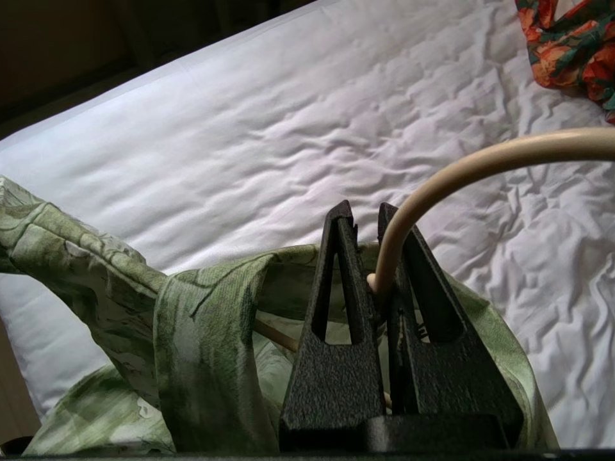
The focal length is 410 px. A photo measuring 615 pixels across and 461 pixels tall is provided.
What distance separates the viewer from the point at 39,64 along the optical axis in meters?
1.57

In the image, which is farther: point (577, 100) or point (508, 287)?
point (577, 100)

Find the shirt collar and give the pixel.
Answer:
(200, 308)

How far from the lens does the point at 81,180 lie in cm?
61.6

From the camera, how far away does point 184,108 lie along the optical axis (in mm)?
677

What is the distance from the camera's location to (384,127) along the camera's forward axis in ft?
2.22

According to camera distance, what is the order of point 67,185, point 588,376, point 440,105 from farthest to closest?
1. point 440,105
2. point 67,185
3. point 588,376

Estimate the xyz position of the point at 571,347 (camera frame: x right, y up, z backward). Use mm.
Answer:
(351, -157, -520)

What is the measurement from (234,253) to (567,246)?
485mm

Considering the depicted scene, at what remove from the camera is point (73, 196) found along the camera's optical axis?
0.61 metres

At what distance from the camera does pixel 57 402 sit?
1.618 feet

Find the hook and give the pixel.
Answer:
(534, 148)

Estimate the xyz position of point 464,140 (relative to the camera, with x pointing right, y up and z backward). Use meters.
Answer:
(0.260, 0.149, -0.668)

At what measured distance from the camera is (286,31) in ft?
2.51

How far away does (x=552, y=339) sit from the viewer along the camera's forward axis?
0.53m

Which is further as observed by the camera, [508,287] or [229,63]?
[229,63]

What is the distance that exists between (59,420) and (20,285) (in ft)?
0.62

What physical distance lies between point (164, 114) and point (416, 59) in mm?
449

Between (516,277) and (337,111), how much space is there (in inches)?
15.09
